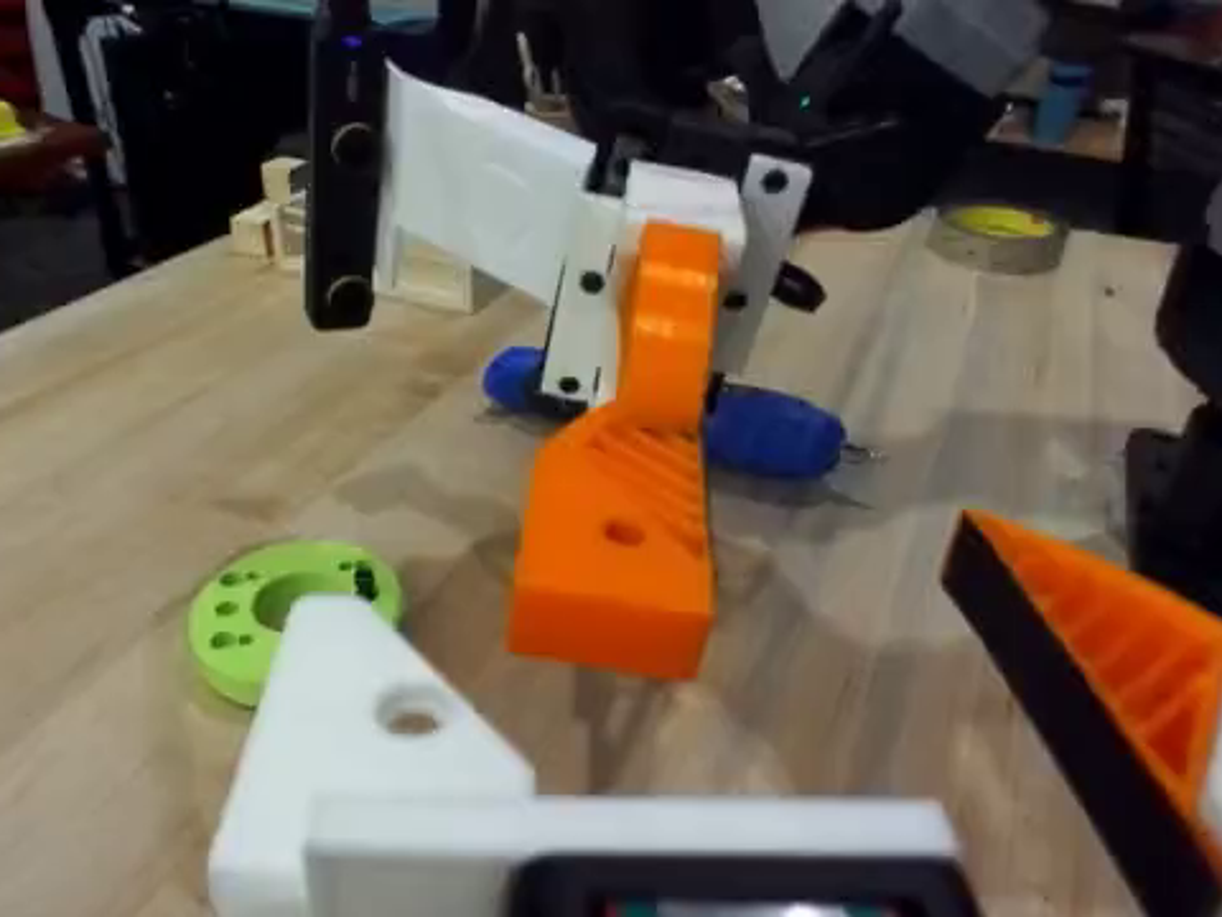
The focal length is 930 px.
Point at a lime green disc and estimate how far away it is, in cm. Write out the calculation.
Position in the image: (288, 571)
Edge pixels: (197, 659), (374, 558)
Span in the image = √((374 − 197)² + (659 − 558)²) = 204 px
Physical span ≈ 8.6 cm
Distance from the camera = focal length × physical span ÷ span in the image = 930 × 8.6 ÷ 204 = 39.2 cm
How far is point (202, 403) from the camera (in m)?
0.567
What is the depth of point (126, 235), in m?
2.867
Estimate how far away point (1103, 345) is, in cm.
64.3
